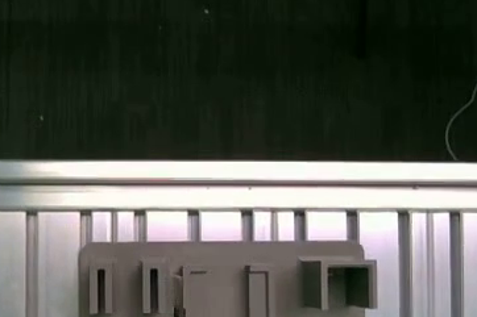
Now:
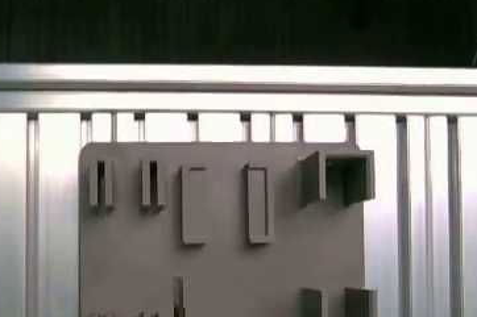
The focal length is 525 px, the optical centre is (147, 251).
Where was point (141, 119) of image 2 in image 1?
[141, 215]
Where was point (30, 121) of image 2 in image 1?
[30, 218]
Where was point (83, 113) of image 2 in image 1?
[83, 211]
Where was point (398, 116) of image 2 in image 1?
[400, 211]
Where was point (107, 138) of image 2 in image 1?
[107, 238]
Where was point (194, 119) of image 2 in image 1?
[195, 214]
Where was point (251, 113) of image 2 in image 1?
[252, 211]
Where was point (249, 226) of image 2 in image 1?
out of view
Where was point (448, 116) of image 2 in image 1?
[451, 212]
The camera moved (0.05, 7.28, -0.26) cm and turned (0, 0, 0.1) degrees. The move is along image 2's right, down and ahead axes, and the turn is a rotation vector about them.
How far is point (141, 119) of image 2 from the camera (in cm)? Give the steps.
In image 1: (141, 215)
Lens distortion: small
Corrected for the turn = (141, 215) rotated by (0, 0, -0.1) degrees = (141, 215)
Shift in y = 215 - 119 = 96 px
Pixels from centre = 215 - 251 = -36 px
Depth = (focal length * move down - pixels from centre * move ahead) / shift = (525 * 7.28 - (-36) * (-0.26)) / 96 = (3822 - 9.36) / 96 = 3812.64 / 96 = 39.7 cm
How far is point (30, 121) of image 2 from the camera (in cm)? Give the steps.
In image 1: (30, 218)
Lens distortion: small
Corrected for the turn = (30, 218) rotated by (0, 0, -0.1) degrees = (30, 218)
Shift in y = 218 - 121 = 97 px
Pixels from centre = 218 - 251 = -33 px
Depth = (focal length * move down - pixels from centre * move ahead) / shift = (525 * 7.28 - (-33) * (-0.26)) / 97 = (3822 - 8.58) / 97 = 3813.42 / 97 = 39.3 cm
